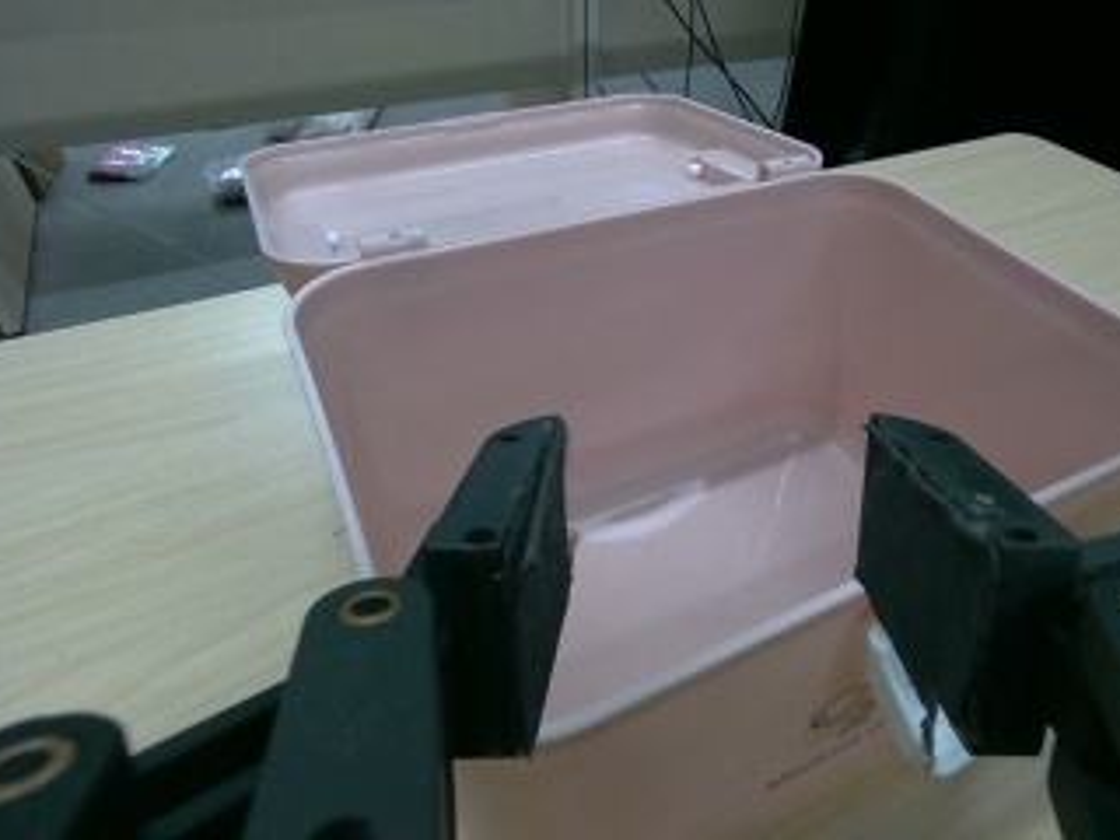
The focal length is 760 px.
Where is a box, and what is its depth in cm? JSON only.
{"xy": [712, 323], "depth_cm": 30.6}
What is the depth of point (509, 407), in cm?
27.9
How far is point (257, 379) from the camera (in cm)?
37.5
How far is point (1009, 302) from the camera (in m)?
0.25
